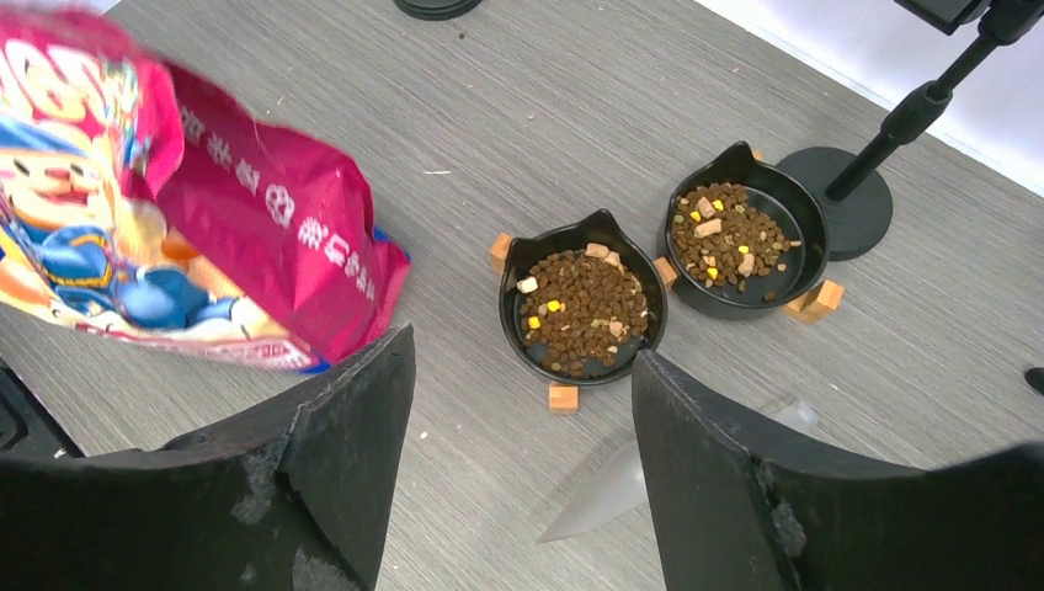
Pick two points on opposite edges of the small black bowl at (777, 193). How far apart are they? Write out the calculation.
Real size: about 13.5 cm
Opposite edges: (673, 285), (806, 192)
Apparent size = sqrt((806 - 673)^2 + (285 - 192)^2) = 162 px
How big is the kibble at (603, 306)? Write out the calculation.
Real size: about 9.6 cm
Opposite edges: (529, 327), (644, 296)
Apparent size = sqrt((644 - 529)^2 + (327 - 296)^2) = 119 px
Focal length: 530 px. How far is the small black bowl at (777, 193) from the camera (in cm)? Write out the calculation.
Depth = focal length * real size / apparent size = 530 * 13.5 / 162 = 44.2 cm
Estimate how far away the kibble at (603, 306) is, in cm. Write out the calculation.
Depth = focal length * real size / apparent size = 530 * 9.6 / 119 = 42.8 cm
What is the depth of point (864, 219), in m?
0.458
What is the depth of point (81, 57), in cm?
21.2
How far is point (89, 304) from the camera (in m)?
0.313
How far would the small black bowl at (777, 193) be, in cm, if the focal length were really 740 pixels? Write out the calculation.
Depth = focal length * real size / apparent size = 740 * 13.5 / 162 = 61.7 cm
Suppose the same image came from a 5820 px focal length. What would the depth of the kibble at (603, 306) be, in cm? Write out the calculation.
Depth = focal length * real size / apparent size = 5820 * 9.6 / 119 = 469.5 cm
